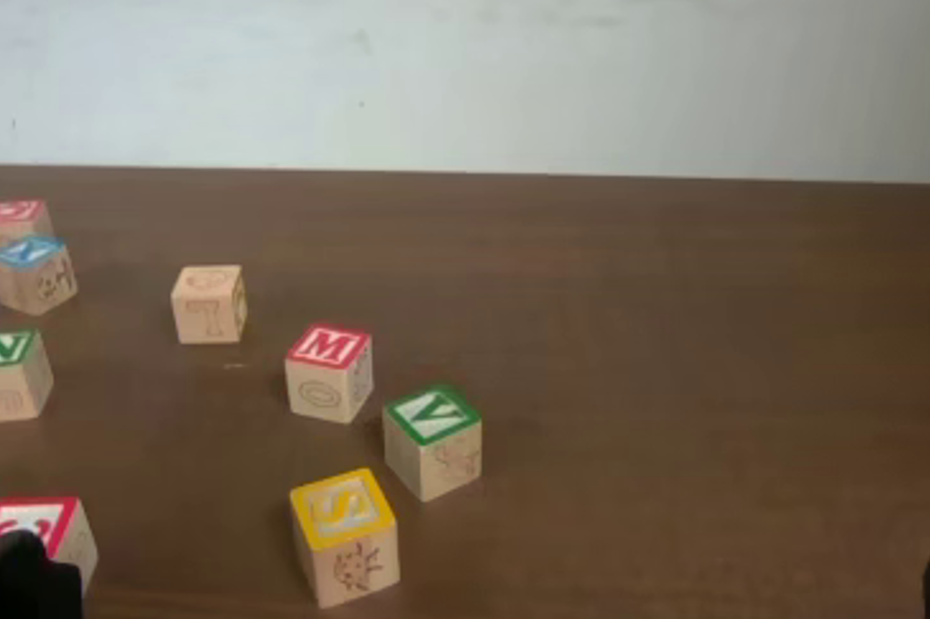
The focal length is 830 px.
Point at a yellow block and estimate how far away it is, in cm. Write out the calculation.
Pixel: (345, 510)
Edges: (300, 521), (382, 495)
Apparent size = sqrt((382 - 300)^2 + (521 - 495)^2) = 86 px
True size ≈ 3.0 cm
Distance from the camera = focal length * true size / apparent size = 830 * 3.0 / 86 = 29.0 cm
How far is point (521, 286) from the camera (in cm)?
48.1
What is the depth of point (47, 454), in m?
0.356
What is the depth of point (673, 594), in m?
0.295
